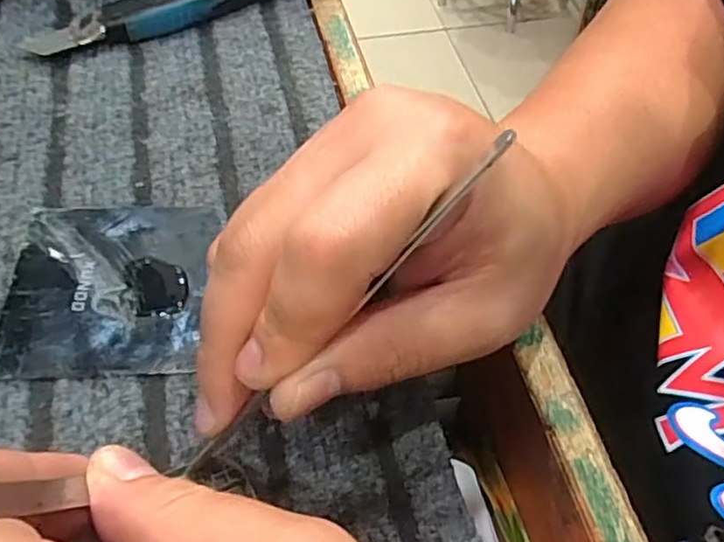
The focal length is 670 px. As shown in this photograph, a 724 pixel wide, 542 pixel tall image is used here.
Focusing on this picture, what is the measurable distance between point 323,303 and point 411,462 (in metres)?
0.08

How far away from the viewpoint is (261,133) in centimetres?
31.3

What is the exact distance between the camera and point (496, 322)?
194 millimetres

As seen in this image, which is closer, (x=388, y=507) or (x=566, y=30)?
(x=388, y=507)

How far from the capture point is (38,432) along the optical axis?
22.3cm

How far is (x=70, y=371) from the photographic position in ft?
0.77

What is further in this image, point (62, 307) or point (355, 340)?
point (62, 307)

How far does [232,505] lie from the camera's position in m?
0.15

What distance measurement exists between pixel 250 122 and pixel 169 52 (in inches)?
2.70

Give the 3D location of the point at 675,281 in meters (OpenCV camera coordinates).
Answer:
(0.151, 0.005, 0.311)

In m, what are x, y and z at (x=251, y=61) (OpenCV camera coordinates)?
(-0.056, -0.107, 0.346)

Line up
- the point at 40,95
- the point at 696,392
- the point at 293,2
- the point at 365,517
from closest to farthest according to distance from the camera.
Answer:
1. the point at 365,517
2. the point at 696,392
3. the point at 40,95
4. the point at 293,2

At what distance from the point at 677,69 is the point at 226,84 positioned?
0.702 feet

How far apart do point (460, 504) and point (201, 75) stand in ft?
0.79

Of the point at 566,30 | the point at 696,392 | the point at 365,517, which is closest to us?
the point at 365,517

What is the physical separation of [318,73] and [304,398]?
0.21 m

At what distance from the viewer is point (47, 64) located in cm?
33.8

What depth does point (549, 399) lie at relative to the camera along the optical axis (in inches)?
9.21

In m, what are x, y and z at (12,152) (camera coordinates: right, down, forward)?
(-0.152, -0.052, 0.303)

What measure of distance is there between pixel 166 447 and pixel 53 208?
11.9 centimetres

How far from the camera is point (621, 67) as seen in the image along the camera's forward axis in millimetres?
290

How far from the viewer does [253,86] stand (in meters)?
0.33

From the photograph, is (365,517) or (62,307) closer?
(365,517)
